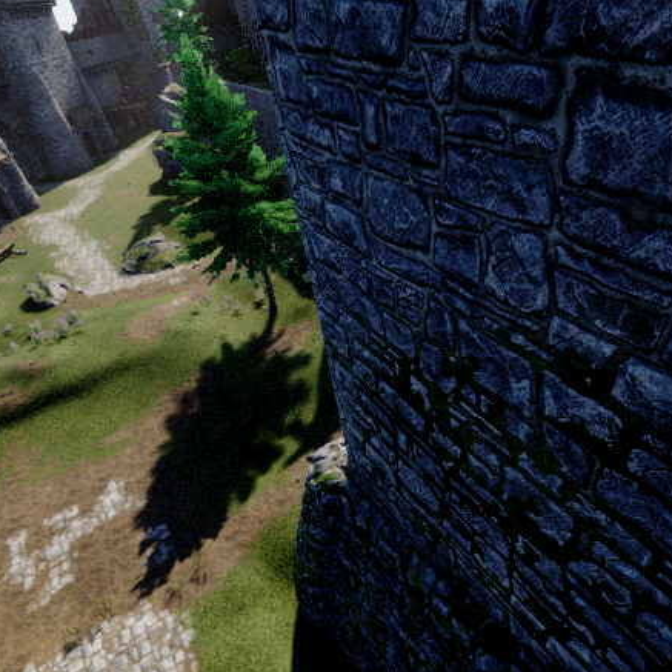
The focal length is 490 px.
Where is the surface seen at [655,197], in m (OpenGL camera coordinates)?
(1.49, 0.64, -2.21)

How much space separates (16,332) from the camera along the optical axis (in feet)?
94.2

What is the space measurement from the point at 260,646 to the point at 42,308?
1028 inches

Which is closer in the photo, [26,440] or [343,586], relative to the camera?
[343,586]

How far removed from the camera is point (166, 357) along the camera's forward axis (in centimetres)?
2309

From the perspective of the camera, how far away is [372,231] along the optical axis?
15.2 feet

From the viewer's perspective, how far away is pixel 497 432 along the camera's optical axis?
4066 mm

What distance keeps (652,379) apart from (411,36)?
256 centimetres

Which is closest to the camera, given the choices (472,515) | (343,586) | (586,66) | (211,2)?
(586,66)

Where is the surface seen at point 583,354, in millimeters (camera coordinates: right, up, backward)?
(1544, -119, -2912)

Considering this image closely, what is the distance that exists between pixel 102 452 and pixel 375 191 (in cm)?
1855

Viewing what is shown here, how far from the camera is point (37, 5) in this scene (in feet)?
181

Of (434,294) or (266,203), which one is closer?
(434,294)

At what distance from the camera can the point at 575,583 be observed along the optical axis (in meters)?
3.86

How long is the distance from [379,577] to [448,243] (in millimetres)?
6562

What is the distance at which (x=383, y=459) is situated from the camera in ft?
22.4

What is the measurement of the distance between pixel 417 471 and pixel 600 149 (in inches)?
174

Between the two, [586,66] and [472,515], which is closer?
[586,66]

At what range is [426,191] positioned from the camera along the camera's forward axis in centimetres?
371

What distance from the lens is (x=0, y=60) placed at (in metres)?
52.5

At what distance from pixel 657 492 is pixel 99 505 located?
17907 mm

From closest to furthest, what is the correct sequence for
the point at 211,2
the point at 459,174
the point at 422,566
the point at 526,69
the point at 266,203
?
the point at 526,69 < the point at 459,174 < the point at 422,566 < the point at 266,203 < the point at 211,2

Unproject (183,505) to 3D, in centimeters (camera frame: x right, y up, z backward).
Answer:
(-489, -559, -1621)
